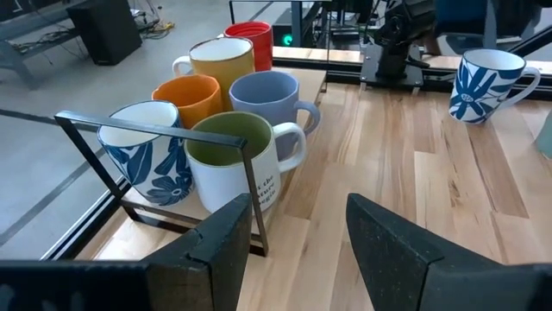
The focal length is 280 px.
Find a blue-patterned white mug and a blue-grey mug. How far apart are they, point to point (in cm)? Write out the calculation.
Blue-patterned white mug: at (492, 69), depth ≈ 42.0 cm
Blue-grey mug: at (265, 90), depth ≈ 38.6 cm
Difference across the image ≈ 34.6 cm
Depth difference = 42.0 − 38.6 = 3.4 cm
Total distance = √(difference across the image² + depth difference²) = √(34.6² + 3.4²) = 34.8 cm
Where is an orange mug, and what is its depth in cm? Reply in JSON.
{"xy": [191, 91], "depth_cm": 39.1}
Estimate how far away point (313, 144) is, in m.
0.483
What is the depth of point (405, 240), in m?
0.069
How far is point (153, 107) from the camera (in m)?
0.319
